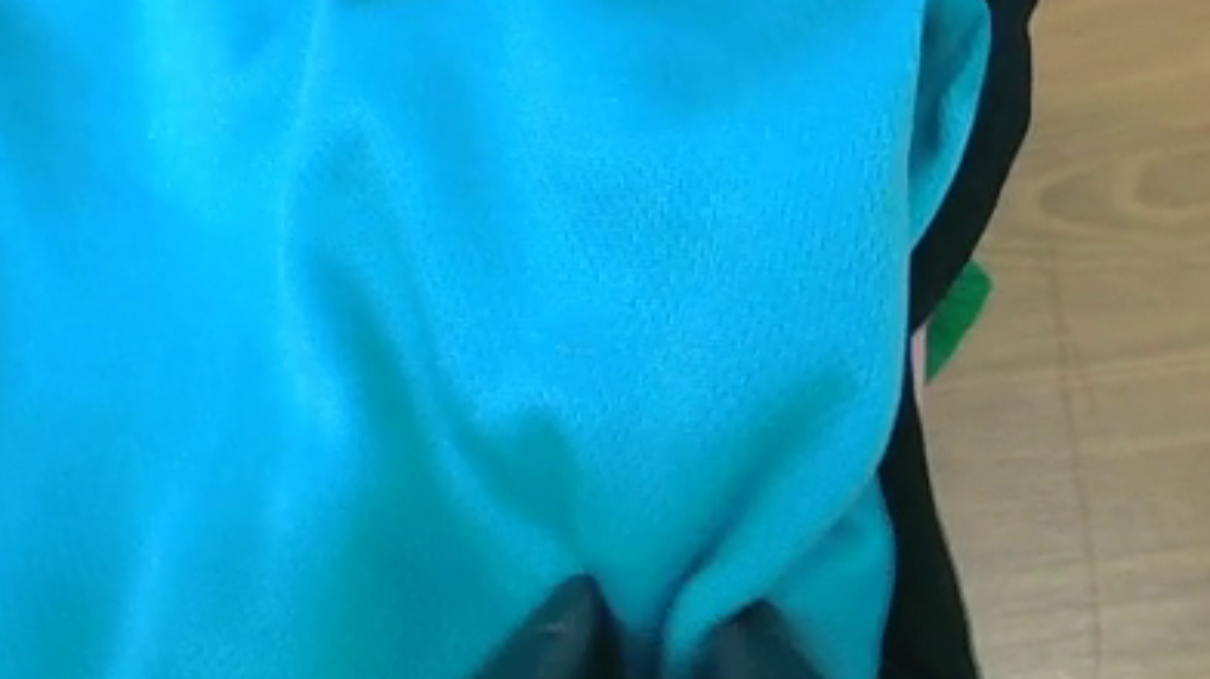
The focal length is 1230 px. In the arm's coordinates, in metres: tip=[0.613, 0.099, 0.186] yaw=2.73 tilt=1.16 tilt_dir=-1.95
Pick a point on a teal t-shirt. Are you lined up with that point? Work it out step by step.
Teal t-shirt: pixel (168, 313)
Going straight down, the gripper lands at: (654, 601)
Offset right in the picture ≈ -0.068 m
Offset up in the picture ≈ 0.042 m
Picture right, in the arm's axes = (cos(yaw), sin(yaw)) = (cos(2.73), sin(2.73)) = (-0.916, 0.400)
Picture up, in the arm's axes = (-sin(yaw), cos(yaw)) = (-0.400, -0.916)
Move = offset right * picture right + offset up * picture up = -0.068 * (-0.916, 0.400) + 0.042 * (-0.400, -0.916) = (0.045, -0.066) m
New position = tip + move = (0.613, 0.099) + (0.045, -0.066) = (0.658, 0.033) m
Distance to move = sqrt(0.045^2 + (-0.066)^2) = 0.080 m
Lined up (within 0.02 m)? 0.080 >= 0.02, so no
